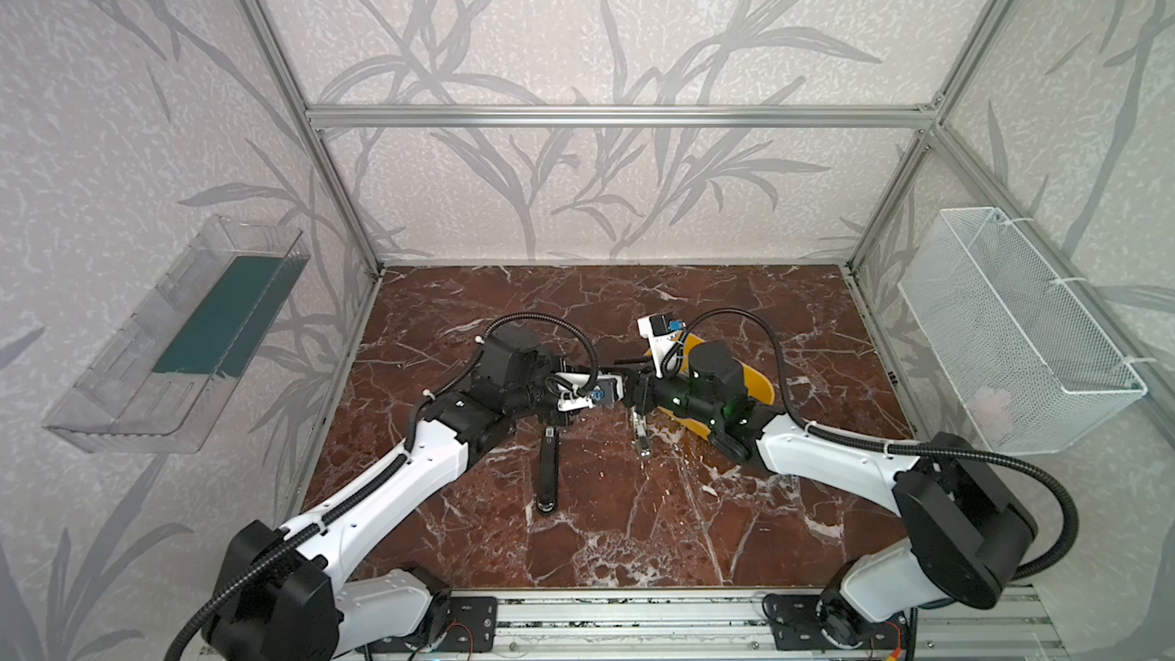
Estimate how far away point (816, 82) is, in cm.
94.5
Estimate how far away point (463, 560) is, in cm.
81.6
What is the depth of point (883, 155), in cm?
106.3
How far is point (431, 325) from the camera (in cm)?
112.2
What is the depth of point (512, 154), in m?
1.052
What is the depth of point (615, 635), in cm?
74.8
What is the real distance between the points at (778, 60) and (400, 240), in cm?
90.1
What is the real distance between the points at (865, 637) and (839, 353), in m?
0.546
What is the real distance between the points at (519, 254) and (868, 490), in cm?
93.5
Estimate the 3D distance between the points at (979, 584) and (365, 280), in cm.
124.8
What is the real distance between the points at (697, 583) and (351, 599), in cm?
51.7
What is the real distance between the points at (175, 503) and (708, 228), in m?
1.097
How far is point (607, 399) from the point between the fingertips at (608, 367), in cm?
17.0
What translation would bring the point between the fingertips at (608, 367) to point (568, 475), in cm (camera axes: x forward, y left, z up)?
8.0, 6.9, -20.2
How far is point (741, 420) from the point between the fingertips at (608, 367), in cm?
23.7
